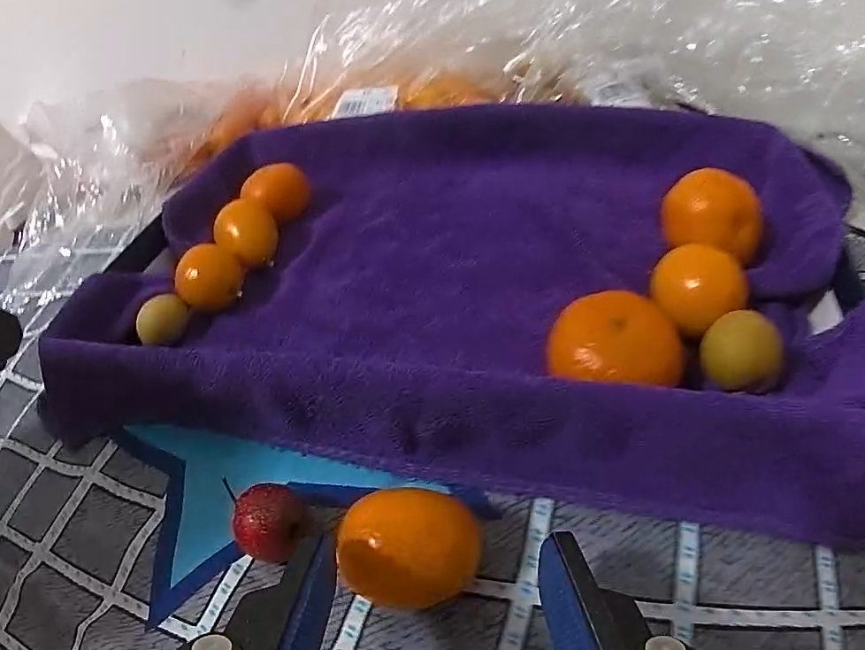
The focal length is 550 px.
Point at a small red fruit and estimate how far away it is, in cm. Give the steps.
Position in the image: (271, 522)
Endpoints: (263, 561), (279, 483)
Size in the image = sqrt((279 - 263)**2 + (561 - 483)**2) = 80 px
True size ~ 2.3 cm
Distance = focal length * true size / size in the image = 550 * 2.3 / 80 = 15.8 cm
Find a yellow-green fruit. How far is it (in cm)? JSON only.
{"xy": [740, 349], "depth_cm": 14.4}
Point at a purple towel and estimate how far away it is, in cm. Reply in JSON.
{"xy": [477, 228], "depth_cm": 24.4}
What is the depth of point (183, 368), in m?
0.170
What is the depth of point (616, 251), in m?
0.216
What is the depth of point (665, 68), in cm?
26.9
